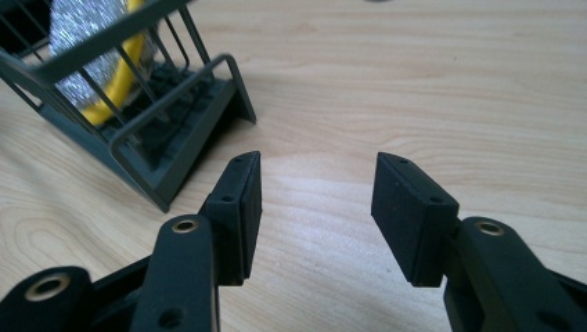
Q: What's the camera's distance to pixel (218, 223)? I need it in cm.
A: ~7.5 centimeters.
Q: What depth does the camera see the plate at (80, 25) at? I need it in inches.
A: ~6.6 inches.
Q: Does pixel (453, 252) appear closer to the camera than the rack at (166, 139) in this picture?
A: Yes.
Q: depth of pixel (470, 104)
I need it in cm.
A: ~19.5 centimeters.
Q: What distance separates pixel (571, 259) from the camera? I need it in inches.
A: ~5.0 inches.
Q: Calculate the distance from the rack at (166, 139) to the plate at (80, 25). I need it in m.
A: ~0.077 meters.
